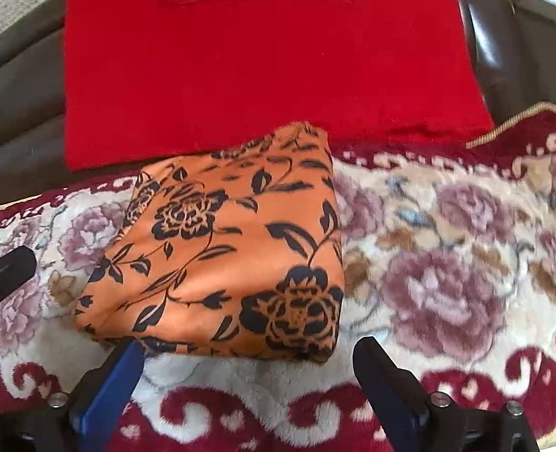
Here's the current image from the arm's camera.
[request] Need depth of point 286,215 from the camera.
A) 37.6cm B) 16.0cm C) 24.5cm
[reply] C
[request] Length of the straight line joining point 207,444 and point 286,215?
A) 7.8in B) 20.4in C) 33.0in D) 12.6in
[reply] A
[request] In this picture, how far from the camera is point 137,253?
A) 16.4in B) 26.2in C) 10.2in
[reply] C
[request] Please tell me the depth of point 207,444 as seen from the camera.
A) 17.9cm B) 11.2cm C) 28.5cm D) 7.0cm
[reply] A
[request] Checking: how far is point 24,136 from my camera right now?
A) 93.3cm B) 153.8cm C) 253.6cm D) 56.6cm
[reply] D
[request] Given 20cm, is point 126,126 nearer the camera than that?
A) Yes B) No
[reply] B
